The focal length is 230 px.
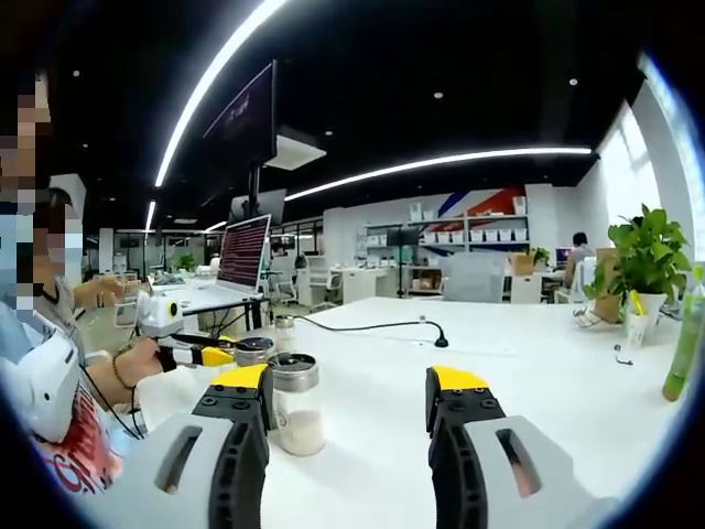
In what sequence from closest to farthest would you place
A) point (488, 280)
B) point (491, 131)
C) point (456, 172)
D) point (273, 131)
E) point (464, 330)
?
1. point (273, 131)
2. point (464, 330)
3. point (488, 280)
4. point (491, 131)
5. point (456, 172)

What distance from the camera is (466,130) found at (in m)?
2.734

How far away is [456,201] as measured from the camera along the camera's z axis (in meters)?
4.878

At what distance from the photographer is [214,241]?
14.908 ft

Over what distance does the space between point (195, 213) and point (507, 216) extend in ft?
22.481

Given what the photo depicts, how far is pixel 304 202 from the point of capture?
5511mm

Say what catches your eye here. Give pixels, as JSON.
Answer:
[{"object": "glass jar", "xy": [295, 407]}, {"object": "green bottle", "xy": [686, 342]}]

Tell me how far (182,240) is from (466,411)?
5.709m

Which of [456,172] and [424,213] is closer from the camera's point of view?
[456,172]

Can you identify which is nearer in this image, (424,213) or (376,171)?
(376,171)

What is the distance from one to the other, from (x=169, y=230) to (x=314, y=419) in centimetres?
587.8

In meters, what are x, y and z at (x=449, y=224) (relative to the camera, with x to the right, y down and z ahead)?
(2.296, -0.901, 4.951)

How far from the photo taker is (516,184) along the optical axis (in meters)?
3.948

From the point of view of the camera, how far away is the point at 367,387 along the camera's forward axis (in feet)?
1.209

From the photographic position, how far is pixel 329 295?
4.229 m

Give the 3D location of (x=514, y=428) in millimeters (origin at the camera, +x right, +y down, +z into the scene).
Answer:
(51, 51, 44)

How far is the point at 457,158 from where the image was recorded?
10.359 ft

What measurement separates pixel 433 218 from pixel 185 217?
5765mm
